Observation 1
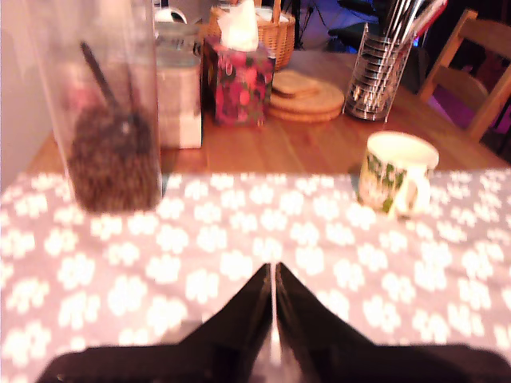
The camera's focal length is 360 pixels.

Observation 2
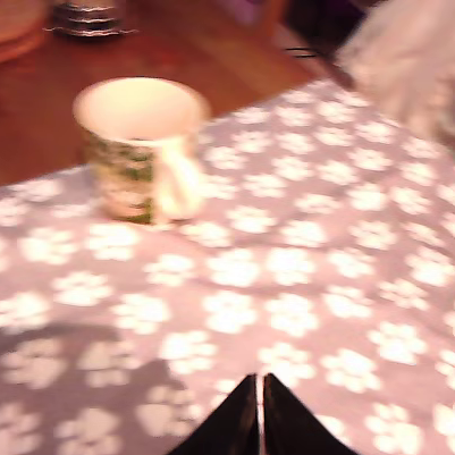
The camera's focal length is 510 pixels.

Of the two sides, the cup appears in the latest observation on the left.
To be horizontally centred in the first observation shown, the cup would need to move left.
